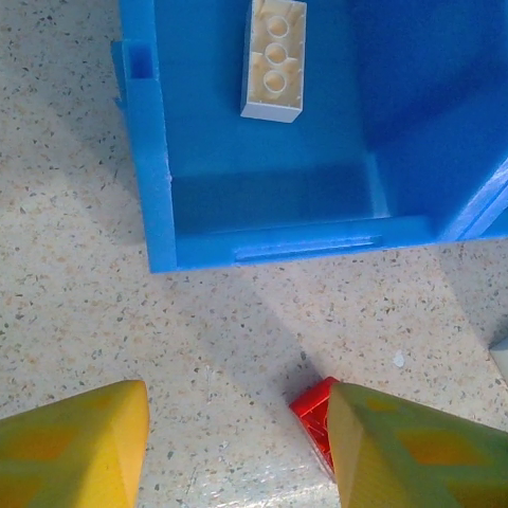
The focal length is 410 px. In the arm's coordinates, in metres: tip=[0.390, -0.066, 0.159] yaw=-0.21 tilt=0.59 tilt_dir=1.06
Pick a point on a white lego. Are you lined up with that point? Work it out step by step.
White lego: pixel (277, 21)
Going straight down, the gripper lands at: (187, 336)
Error right in the image ≈ 0.044 m
Error up in the image ≈ 0.176 m
Image right, in the arm's axes = (cos(yaw), sin(yaw)) = (cos(-0.21), sin(-0.21)) = (0.978, -0.208)
Image up, in the arm's axes = (-sin(yaw), cos(yaw)) = (0.208, 0.978)
Move = error right × image right + error up × image up = 0.044 × (0.978, -0.208) + 0.176 × (0.208, 0.978) = (0.080, 0.163) m
New position = tip + move = (0.390, -0.066) + (0.080, 0.163) = (0.470, 0.097) m
Length of the move = √(0.080² + 0.163²) = 0.182 m
Lined up (within 0.02 m)? 0.182 ≥ 0.02, so no
